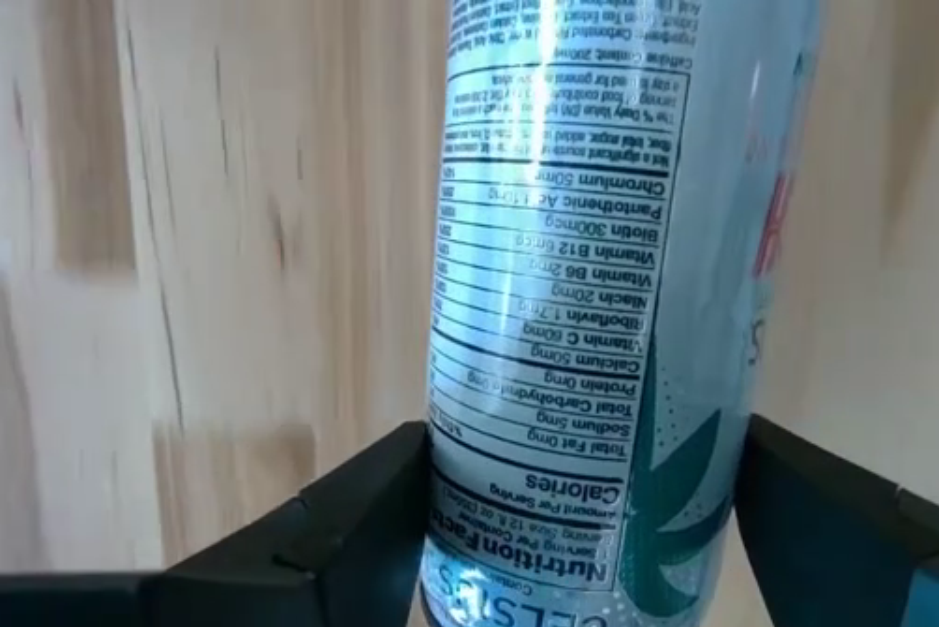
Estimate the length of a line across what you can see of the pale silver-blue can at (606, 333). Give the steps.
Real size ≈ 4.7 cm
Edge pixels: (433, 322), (755, 343)
Size in pixels = √((755 - 433)² + (343 - 322)²) = 323 px
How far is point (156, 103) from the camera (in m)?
0.145
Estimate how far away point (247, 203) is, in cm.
15.0
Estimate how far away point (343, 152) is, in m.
0.148
